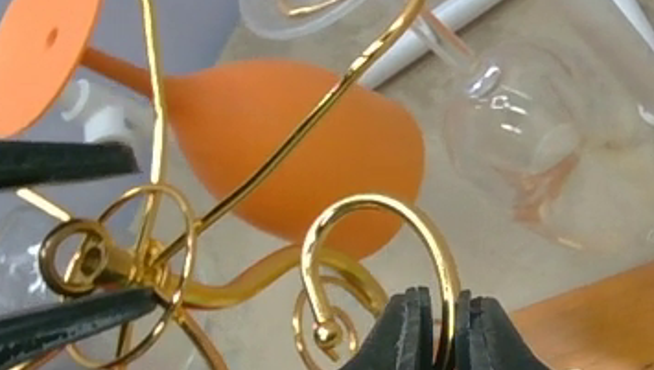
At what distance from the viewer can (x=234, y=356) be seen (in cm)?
68.2

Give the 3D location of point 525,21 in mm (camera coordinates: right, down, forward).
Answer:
(152, -125, 592)

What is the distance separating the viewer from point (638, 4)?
20.81 inches

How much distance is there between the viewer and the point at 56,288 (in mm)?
230

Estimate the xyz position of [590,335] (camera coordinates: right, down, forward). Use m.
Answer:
(0.156, 0.090, 0.460)

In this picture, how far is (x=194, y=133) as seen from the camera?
0.927ft

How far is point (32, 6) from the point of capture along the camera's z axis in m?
0.30

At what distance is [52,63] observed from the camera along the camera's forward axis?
0.895ft

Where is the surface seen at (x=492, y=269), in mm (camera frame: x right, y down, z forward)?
(114, 58, 539)

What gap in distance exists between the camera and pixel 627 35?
379mm

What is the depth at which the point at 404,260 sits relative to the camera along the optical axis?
23.11 inches

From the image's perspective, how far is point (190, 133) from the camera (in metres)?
0.28
